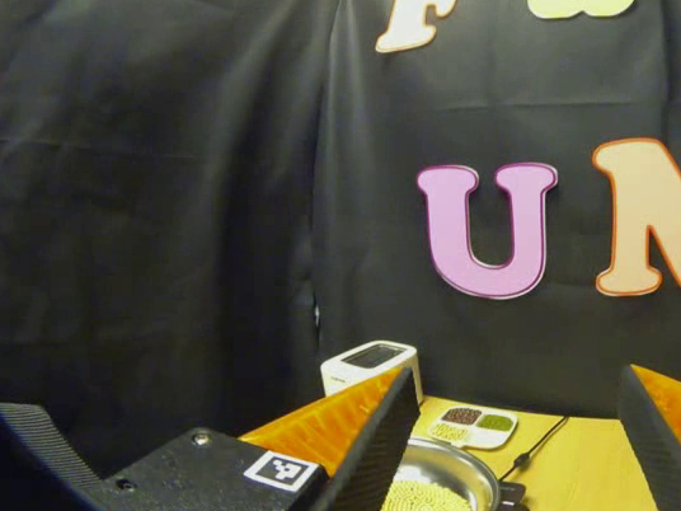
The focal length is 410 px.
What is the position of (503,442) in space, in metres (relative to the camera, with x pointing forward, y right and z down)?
(0.647, 0.254, 0.407)

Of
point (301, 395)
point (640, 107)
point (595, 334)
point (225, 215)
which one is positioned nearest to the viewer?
point (640, 107)

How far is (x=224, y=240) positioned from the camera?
939 mm

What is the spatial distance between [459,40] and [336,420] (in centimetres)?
90.2

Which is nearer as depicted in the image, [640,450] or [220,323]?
[640,450]

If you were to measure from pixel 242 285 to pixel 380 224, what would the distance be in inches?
15.11

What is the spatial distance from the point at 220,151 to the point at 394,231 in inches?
17.91

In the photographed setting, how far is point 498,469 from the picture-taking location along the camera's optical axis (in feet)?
1.894

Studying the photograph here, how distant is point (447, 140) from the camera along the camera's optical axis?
2.596ft

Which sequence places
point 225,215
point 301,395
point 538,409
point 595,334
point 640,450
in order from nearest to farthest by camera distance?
point 640,450 → point 595,334 → point 538,409 → point 225,215 → point 301,395

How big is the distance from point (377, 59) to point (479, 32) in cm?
28.6

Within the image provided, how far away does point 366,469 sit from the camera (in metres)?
0.102

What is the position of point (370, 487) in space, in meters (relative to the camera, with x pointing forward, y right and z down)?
(0.102, -0.001, 0.076)

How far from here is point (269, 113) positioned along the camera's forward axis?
96.9cm

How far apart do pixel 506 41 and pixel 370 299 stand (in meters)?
0.732

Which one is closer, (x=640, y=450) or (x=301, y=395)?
(x=640, y=450)

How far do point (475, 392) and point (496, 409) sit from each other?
0.218ft

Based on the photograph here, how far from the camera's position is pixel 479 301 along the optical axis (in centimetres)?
78.0

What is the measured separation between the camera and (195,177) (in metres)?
0.859

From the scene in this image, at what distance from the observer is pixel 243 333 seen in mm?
995

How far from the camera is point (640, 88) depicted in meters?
0.500

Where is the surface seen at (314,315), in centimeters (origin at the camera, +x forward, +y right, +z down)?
(112.6, -8.0, 18.6)

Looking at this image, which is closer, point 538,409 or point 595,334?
point 595,334
